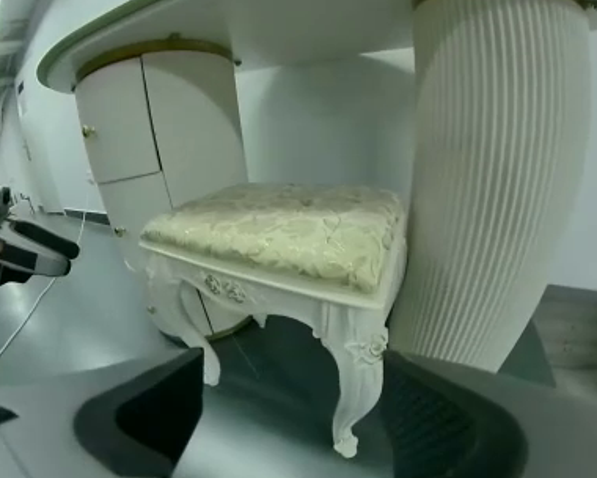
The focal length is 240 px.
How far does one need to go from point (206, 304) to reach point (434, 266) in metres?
0.55

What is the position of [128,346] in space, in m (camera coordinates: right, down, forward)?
(-0.552, 0.355, 0.631)

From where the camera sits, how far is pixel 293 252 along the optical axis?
224 millimetres

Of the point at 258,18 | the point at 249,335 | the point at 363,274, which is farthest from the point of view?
the point at 249,335

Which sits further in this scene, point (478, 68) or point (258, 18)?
point (258, 18)

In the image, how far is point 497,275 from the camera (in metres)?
0.30

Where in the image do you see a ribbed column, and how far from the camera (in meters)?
[498,165], 0.249 meters

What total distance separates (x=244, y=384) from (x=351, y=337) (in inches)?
17.99

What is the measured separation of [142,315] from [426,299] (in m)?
0.92

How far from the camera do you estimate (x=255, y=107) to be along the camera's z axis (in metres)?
0.80

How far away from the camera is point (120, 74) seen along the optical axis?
1.062 feet

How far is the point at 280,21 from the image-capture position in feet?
1.12

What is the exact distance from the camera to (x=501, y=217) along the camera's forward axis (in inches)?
10.64

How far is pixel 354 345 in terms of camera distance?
0.22 m

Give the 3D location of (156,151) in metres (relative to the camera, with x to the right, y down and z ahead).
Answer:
(-0.284, -0.176, 0.414)

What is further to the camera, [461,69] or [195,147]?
[195,147]

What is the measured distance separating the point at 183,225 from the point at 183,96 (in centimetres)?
30.3

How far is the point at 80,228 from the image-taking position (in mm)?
1778
